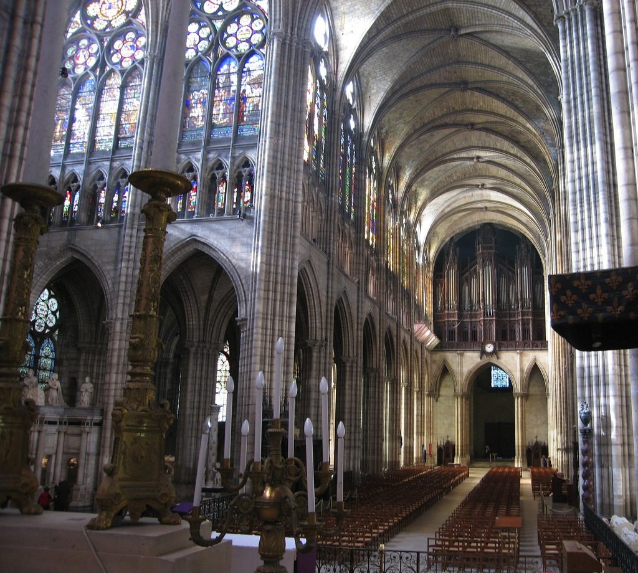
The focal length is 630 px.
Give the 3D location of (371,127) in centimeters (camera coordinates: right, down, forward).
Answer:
(256, -773, 3077)

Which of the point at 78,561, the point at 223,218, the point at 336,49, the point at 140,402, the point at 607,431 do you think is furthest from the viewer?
the point at 336,49

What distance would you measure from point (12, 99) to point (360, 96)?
23.6 metres

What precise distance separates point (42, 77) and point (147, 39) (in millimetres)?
18564

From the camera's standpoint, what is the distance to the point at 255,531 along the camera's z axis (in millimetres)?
12367

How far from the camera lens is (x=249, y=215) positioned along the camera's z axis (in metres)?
20.2

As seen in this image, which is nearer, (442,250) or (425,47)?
(425,47)

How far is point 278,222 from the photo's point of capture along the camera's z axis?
19594mm

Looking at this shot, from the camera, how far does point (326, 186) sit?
24938 mm

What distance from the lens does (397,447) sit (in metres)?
37.1

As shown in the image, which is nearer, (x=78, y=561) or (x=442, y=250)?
(x=78, y=561)

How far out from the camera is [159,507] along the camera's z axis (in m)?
4.05

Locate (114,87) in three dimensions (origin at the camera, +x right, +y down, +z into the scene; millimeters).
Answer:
(-7482, -7277, 23156)

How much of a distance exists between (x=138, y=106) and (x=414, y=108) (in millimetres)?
16753

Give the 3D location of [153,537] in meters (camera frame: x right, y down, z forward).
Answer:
(-0.92, 1.39, 3.51)

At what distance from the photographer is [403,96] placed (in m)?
31.8

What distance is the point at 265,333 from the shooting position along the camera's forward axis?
61.2 ft

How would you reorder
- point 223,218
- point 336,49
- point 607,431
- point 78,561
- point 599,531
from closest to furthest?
point 78,561, point 599,531, point 607,431, point 223,218, point 336,49

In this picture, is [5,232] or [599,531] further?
[599,531]

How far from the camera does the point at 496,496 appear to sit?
1858cm

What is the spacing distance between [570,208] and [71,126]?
17276 millimetres

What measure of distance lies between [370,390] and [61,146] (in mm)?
18383

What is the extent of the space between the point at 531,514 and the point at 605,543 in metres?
10.3
